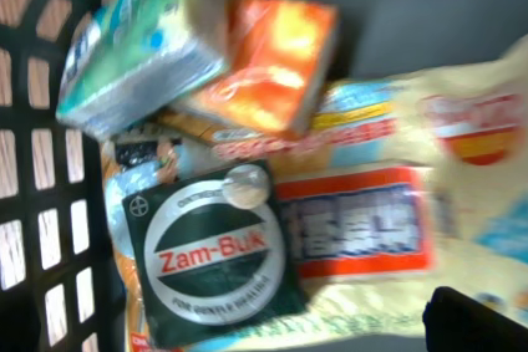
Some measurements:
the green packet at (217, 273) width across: 6.0 cm
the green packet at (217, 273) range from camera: 15.6 cm
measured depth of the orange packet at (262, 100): 15.7 cm
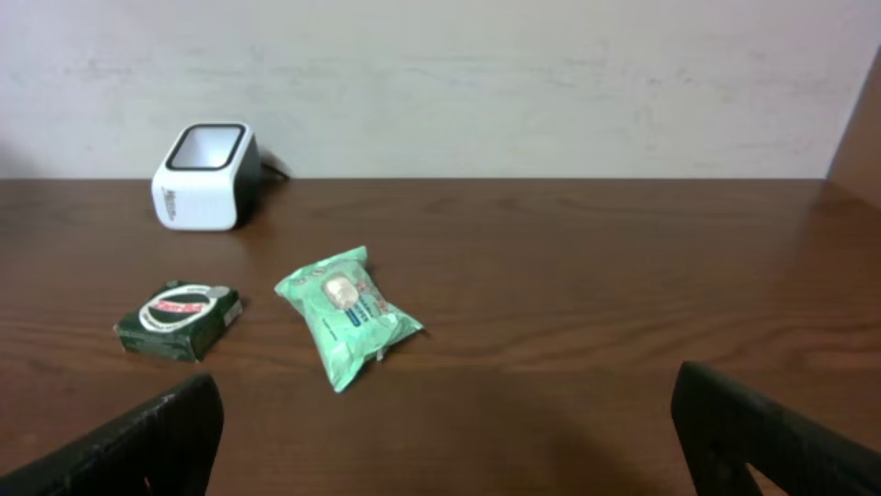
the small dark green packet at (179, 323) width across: 7.1 cm
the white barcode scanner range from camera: 46.0 cm
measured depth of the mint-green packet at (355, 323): 31.4 cm
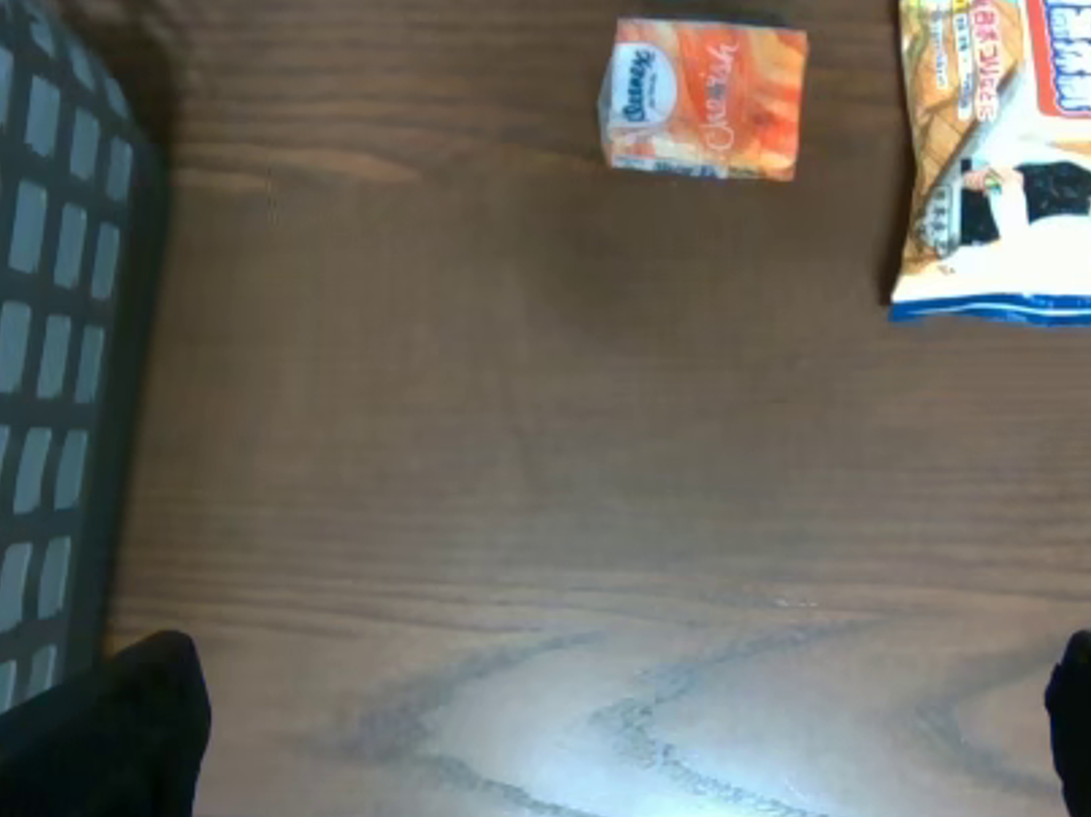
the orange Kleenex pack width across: 7.3 cm
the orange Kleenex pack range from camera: 32.5 cm
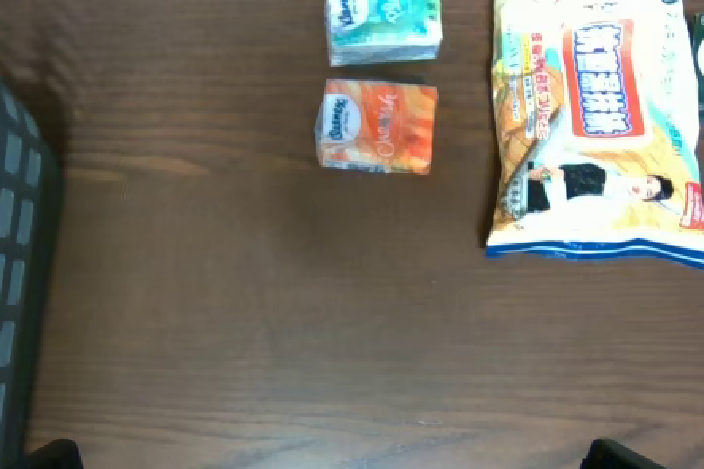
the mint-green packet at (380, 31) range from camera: 32.9 cm
